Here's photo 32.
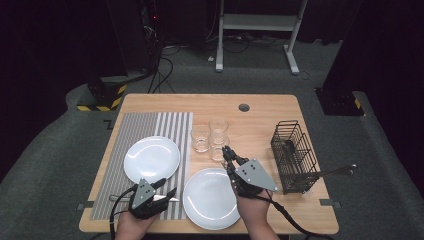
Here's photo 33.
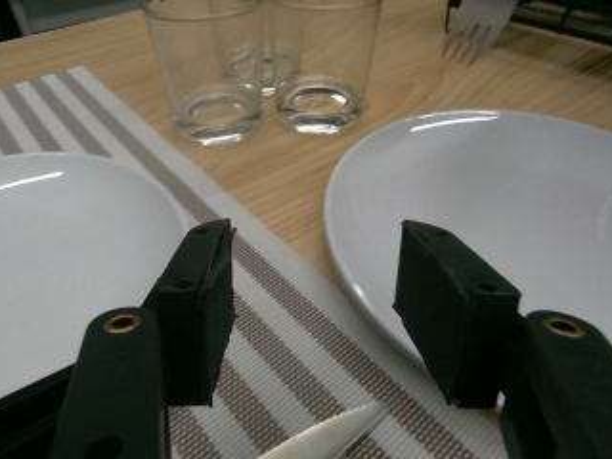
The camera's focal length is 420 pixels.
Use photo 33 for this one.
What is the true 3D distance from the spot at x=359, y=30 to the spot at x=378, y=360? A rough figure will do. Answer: 19 cm
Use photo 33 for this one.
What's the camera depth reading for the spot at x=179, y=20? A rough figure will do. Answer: 22 cm
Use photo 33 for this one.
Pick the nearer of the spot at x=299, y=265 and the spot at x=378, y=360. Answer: the spot at x=378, y=360
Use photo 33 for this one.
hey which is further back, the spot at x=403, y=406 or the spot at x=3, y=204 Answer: the spot at x=3, y=204
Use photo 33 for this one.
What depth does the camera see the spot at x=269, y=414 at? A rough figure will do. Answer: 15 cm
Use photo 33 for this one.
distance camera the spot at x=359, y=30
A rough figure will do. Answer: 24 cm
